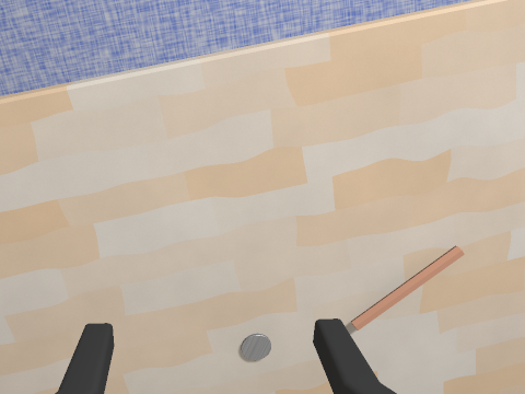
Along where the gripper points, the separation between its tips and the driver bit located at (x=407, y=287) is 11.9 cm.
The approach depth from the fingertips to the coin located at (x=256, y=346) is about 11.6 cm.
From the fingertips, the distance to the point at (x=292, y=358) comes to 17.6 cm.
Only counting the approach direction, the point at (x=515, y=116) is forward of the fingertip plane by 13.0 cm.
